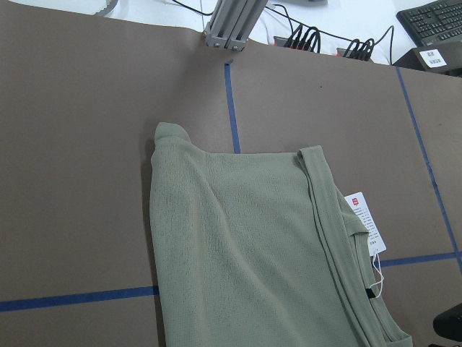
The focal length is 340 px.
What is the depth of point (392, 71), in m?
0.713
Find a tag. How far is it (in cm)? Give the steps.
Location: (356, 202)
Endpoints: (353, 194), (378, 252)
Size in the image = √((378 − 353)² + (252 − 194)²) = 63 px
Real size ≈ 10.0 cm
Depth = focal length × real size ÷ size in the image = 340 × 10.0 ÷ 63 = 54.0 cm
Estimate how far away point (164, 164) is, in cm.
44.5
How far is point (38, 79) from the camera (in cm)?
43.9
